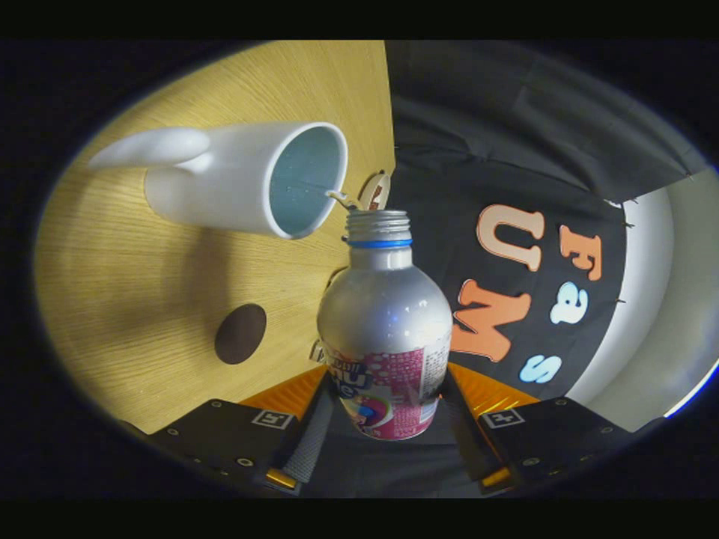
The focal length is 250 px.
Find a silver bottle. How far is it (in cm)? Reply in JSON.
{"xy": [385, 322], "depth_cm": 9.2}
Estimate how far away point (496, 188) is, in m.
0.900
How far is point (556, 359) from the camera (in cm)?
80.0
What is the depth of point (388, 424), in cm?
11.0
